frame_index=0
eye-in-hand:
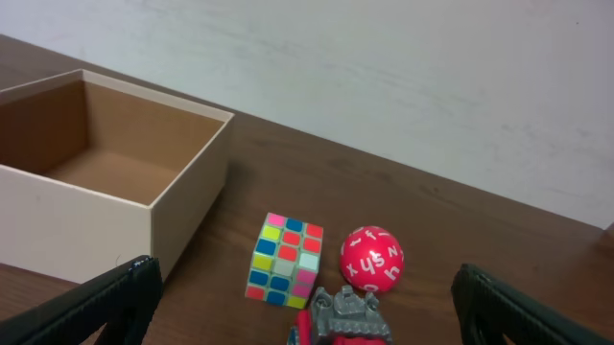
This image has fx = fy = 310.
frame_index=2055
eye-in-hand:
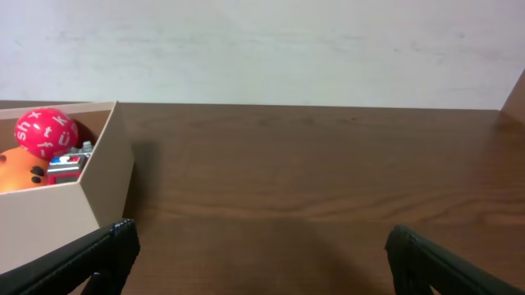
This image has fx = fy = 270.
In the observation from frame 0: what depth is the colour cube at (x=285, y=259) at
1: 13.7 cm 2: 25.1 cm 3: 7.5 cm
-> 2: 25.1 cm
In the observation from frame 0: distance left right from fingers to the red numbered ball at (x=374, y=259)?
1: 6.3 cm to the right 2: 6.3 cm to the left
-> 1: 6.3 cm to the right
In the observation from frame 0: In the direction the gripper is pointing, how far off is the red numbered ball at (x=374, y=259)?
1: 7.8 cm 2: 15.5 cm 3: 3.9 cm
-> 2: 15.5 cm
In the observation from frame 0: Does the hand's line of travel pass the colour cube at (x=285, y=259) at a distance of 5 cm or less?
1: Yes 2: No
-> 2: No
